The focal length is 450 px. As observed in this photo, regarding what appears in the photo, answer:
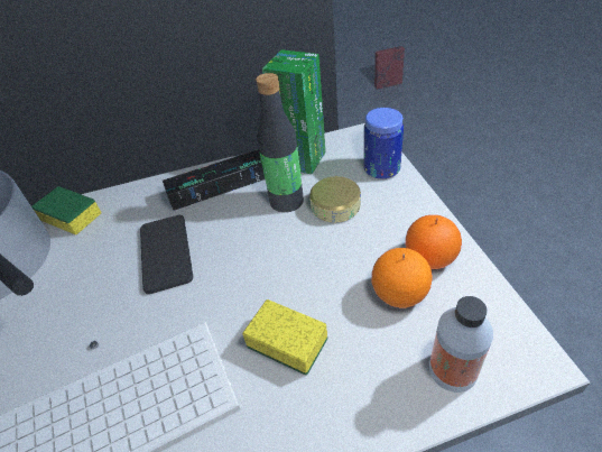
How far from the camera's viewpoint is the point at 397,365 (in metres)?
0.556

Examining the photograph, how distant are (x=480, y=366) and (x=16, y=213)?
66.9 centimetres

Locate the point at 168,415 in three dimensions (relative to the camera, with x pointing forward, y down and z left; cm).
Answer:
(52.8, 21.8, 15.2)

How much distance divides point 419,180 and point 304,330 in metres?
0.377

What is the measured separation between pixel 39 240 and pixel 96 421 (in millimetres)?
339

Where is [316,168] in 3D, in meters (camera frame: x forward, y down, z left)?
(0.845, -0.108, -0.030)

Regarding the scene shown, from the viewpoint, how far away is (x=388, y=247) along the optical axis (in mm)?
691

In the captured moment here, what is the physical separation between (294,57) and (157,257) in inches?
15.28

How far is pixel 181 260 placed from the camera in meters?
0.704

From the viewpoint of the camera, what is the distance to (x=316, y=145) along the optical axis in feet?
2.692

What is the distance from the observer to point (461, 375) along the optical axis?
1.617 ft

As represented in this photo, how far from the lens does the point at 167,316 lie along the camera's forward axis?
64.3 centimetres

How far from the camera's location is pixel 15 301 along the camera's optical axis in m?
0.691

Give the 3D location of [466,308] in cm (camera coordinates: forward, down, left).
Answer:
(45.0, 8.4, -16.9)

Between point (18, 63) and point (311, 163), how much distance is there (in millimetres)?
639

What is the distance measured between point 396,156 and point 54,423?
61.6 cm

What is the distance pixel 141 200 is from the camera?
828mm

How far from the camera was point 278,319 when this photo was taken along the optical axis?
22.78 inches
